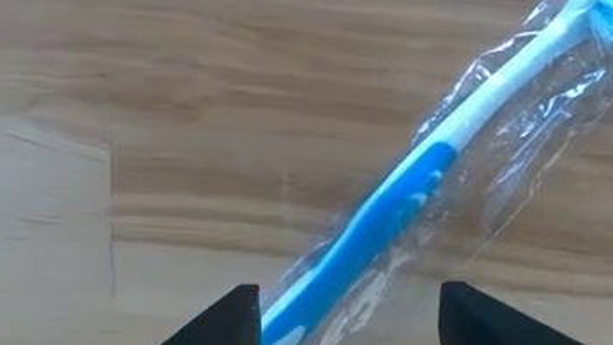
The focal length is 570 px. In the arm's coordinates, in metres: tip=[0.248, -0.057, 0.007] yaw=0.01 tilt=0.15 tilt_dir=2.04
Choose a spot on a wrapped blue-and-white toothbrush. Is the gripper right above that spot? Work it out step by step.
Wrapped blue-and-white toothbrush: pixel (504, 98)
Going straight down, the gripper lands at: (358, 278)
Offset right in the picture ≈ 0.027 m
Offset up in the picture ≈ 0.038 m
Picture right, in the arm's axes = (cos(yaw), sin(yaw)) = (cos(0.01), sin(0.01)) = (1.000, 0.010)
Picture up, in the arm's axes = (-sin(yaw), cos(yaw)) = (-0.010, 1.000)
Move = offset right × picture right + offset up × picture up = 0.027 × (1.000, 0.010) + 0.038 × (-0.010, 1.000) = (0.027, 0.038) m
Goal = tip + move = (0.248, -0.057) + (0.027, 0.038) = (0.275, -0.019) m
Length of the move = √(0.027² + 0.038²) = 0.047 m
Lined up (within 0.02 m)? 0.047 ≥ 0.02, so no
